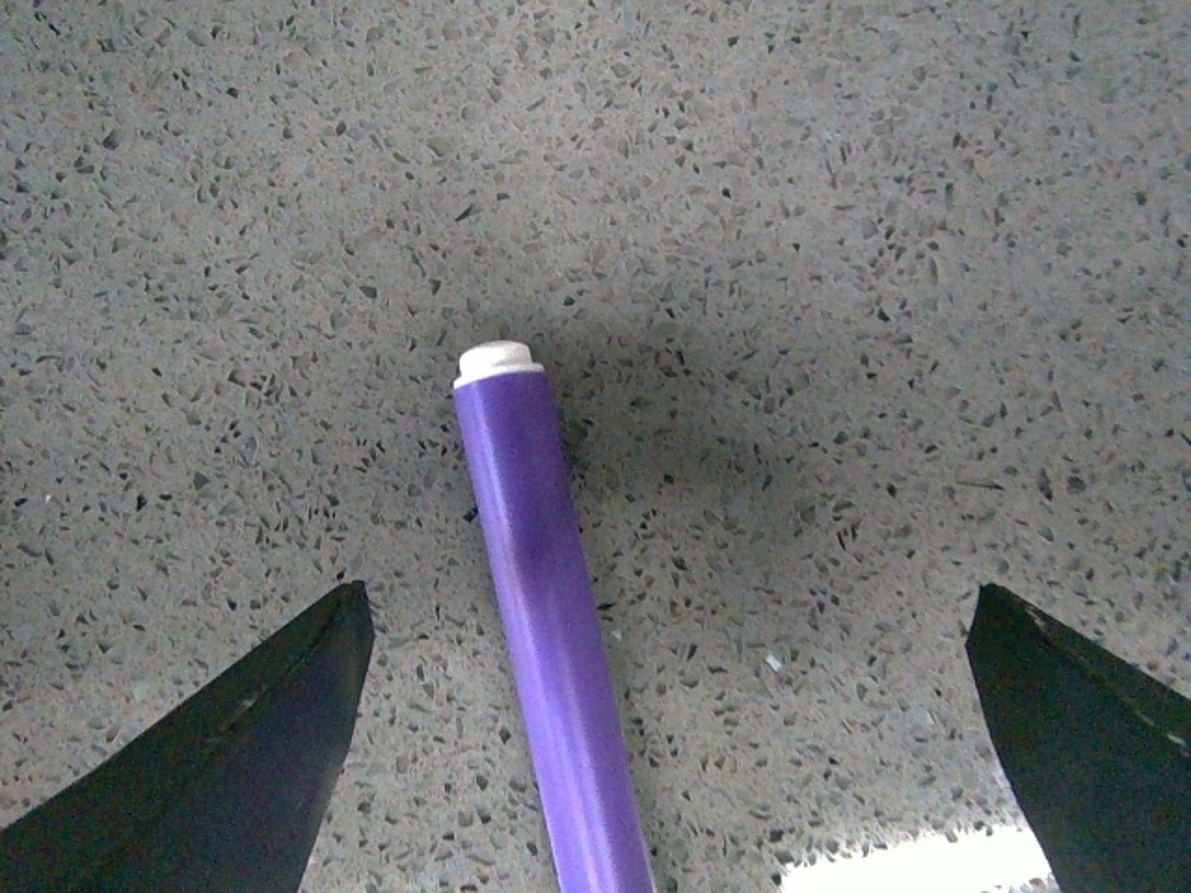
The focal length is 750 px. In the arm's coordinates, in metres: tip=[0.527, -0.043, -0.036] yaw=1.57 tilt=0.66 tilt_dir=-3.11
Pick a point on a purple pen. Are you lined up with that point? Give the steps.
Purple pen: at (507, 408)
Going straight down, the gripper lands at: (646, 600)
Error right in the image: about -0.024 m
Error up in the image: about 0.031 m
Image right, in the arm's axes = (cos(yaw), sin(yaw)) = (cos(1.57), sin(1.57)) = (0.001, 1.000)
Image up, in the arm's axes = (-sin(yaw), cos(yaw)) = (-1.000, 0.001)
Move = error right * image right + error up * image up = -0.024 * (0.001, 1.000) + 0.031 * (-1.000, 0.001) = (-0.031, -0.024) m
Goal = tip + move = (0.527, -0.043) + (-0.031, -0.024) = (0.496, -0.067) m
Distance to move = sqrt((-0.031)^2 + (-0.024)^2) = 0.039 m
Lined up (within 0.02 m)? 0.039 >= 0.02, so no
